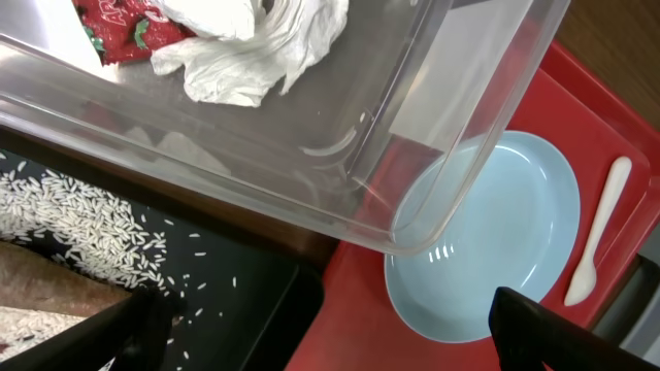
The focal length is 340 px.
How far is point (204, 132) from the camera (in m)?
0.21
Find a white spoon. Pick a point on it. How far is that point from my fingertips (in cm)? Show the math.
Where the fingertips would meet: pixel (327, 305), depth: about 9.5 cm
White spoon: pixel (583, 282), depth: about 33.5 cm
Ahead = object depth - fingertip depth = 33.5 - 9.5 = 24.0 cm
Right of the fingertips: about 25.7 cm
Down from the fingertips: about 6.4 cm
Distance = sqrt(ahead^2 + right^2 + down^2) = sqrt(24.0^2 + 25.7^2 + 6.4^2) = 35.7 cm
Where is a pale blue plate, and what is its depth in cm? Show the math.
Pixel: (502, 246)
Edge pixels: (413, 328), (570, 167)
Size in pixels = sqrt((570 - 413)^2 + (328 - 167)^2) = 225 px
Actual size: about 18.6 cm
Distance from the camera = focal length * actual size / size in pixels = 340 * 18.6 / 225 = 28.1 cm
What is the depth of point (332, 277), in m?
0.26
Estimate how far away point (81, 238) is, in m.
0.21
